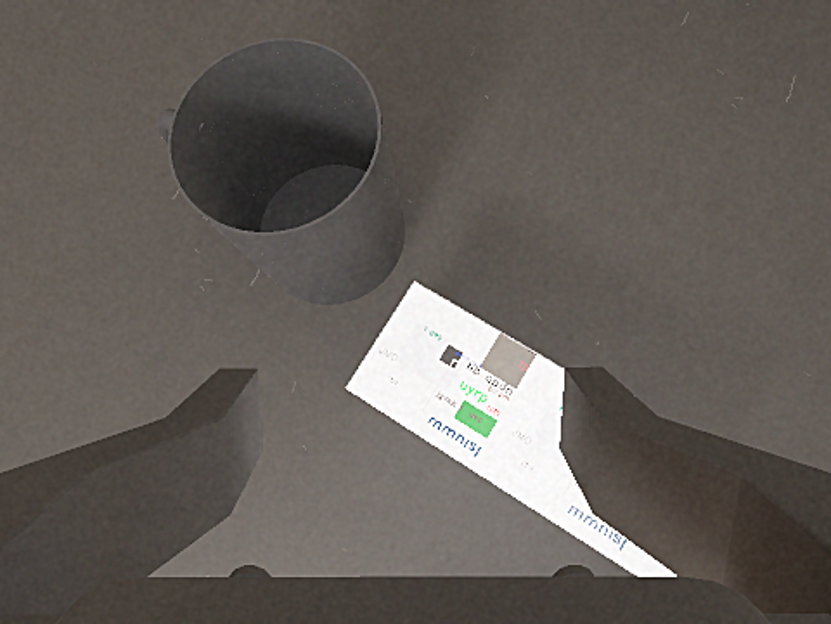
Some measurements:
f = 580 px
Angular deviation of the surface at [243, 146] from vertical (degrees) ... 0
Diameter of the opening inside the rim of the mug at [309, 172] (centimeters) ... 9
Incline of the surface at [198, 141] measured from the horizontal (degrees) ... 90
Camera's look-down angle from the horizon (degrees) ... 76
